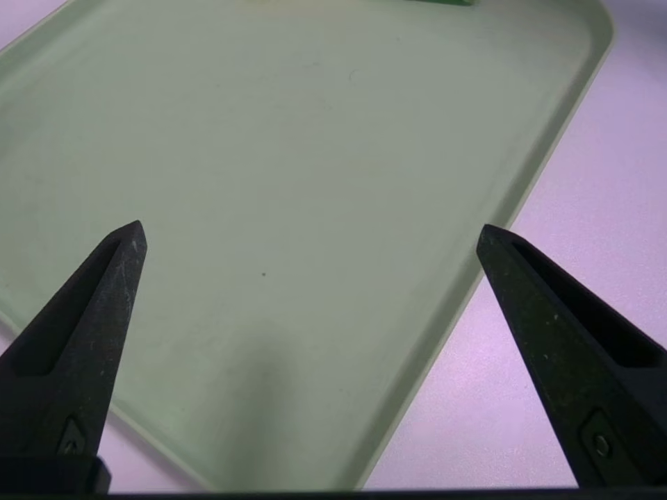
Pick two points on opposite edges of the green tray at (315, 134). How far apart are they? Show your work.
Actual size ≈ 27.4 cm
Edges: (28, 32), (474, 285)
Size in pixels = √((474 − 28)² + (285 − 32)²) = 513 px
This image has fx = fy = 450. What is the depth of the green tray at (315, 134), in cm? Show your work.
Depth = focal length × actual size ÷ size in pixels = 450 × 27.4 ÷ 513 = 24.0 cm
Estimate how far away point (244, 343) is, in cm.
20.6
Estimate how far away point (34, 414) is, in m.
0.07
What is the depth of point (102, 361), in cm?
8.9
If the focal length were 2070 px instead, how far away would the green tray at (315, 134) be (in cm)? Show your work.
Depth = focal length × actual size ÷ size in pixels = 2070 × 27.4 ÷ 513 = 110.6 cm
